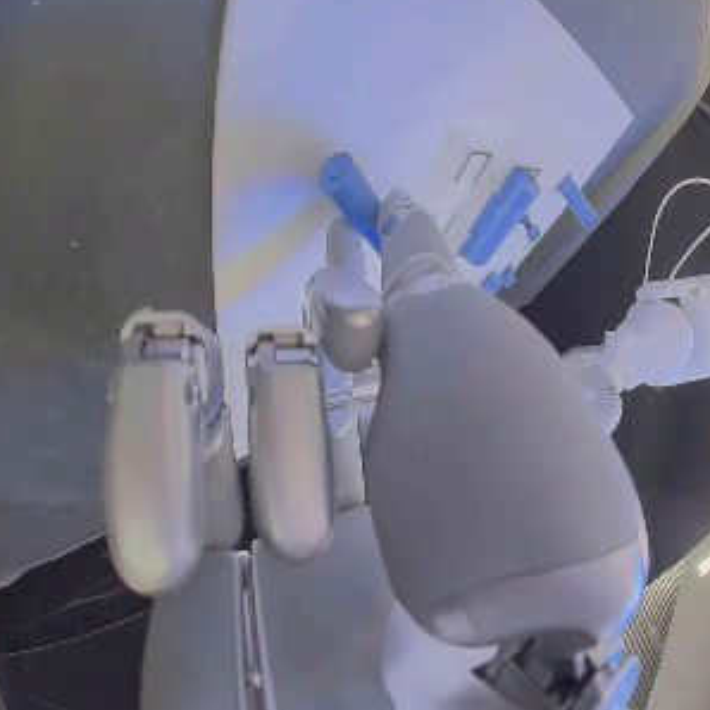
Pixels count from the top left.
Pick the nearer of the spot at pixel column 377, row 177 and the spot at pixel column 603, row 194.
The spot at pixel column 377, row 177.
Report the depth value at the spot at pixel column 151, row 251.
11.0 centimeters.
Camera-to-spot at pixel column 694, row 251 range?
43.2 centimeters.
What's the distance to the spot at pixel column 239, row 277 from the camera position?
14.1 centimeters.
